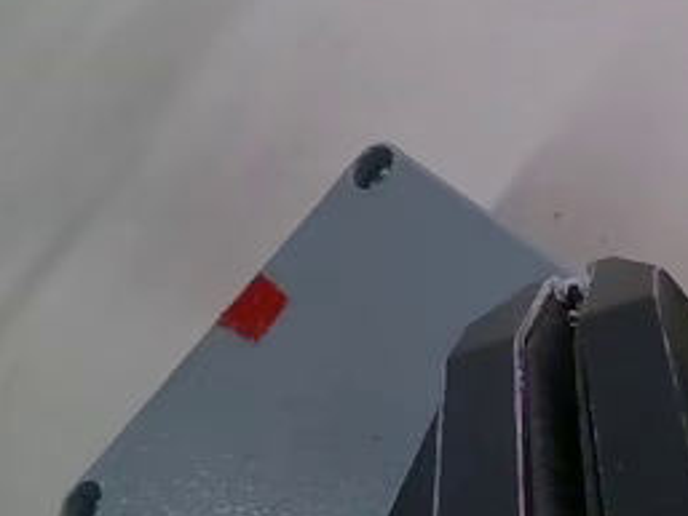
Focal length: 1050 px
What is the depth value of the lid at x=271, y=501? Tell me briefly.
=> The lid at x=271, y=501 lies at roughly 12.4cm from the camera.
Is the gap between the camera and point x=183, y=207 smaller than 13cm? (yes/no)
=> No.
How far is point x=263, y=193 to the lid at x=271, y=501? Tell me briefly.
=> Going straight from point x=263, y=193 to the lid at x=271, y=501 covers 10.7cm.
